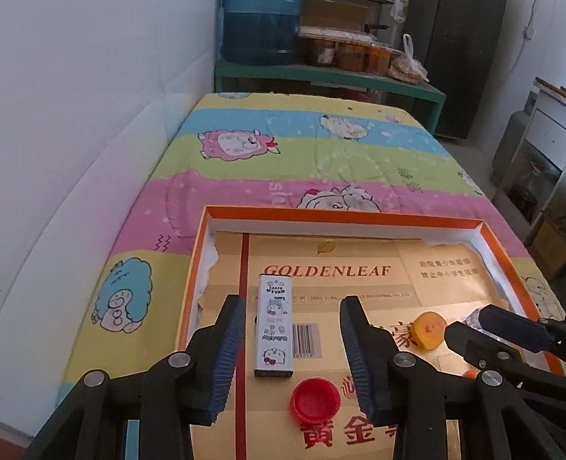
Straight-line distance, pixel (144,236) to pixel (161,43)?
A) 480 mm
B) 293 mm
B)
what depth is pixel (282,222) at
A) 580 mm
B) 130 mm
C) 274 mm
C)
Camera-wise, pixel (456,234) or pixel (295,378), which is closer?
A) pixel (295,378)
B) pixel (456,234)
A)
Taking pixel (144,236) as the closer one, how much farther is pixel (253,34)?
A) 531 mm
B) 355 mm
A)
Of pixel (392,326) and pixel (161,43), which has the smaller depth?
A) pixel (161,43)
B) pixel (392,326)
B)
